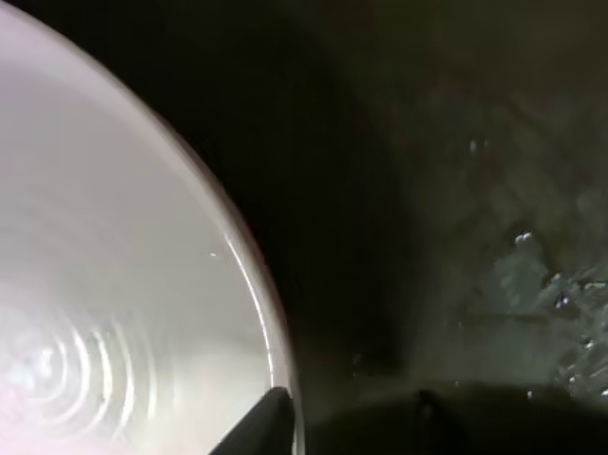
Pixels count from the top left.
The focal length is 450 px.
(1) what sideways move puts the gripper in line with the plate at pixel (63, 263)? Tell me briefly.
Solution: About 79 mm left.
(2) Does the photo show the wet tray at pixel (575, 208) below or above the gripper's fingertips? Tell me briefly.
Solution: In the photo, the wet tray at pixel (575, 208) is above the gripper's fingertips.
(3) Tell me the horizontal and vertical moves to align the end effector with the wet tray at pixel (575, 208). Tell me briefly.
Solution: That's 46 mm right and 40 mm up.
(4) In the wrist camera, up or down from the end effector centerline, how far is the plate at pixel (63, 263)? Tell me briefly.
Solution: Jog 16 mm up.
